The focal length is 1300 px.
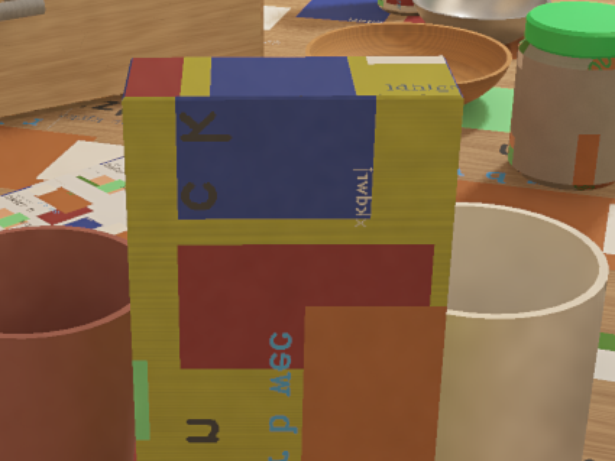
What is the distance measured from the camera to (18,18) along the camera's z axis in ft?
2.561

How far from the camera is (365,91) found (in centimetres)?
35.3

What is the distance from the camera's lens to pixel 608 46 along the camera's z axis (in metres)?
0.728

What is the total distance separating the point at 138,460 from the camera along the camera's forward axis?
0.398 meters

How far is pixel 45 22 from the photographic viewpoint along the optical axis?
0.828m

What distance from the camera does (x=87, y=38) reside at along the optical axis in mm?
849

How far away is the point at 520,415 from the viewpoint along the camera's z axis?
1.424 feet

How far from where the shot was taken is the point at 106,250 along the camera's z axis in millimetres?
488

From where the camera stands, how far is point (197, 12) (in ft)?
2.913
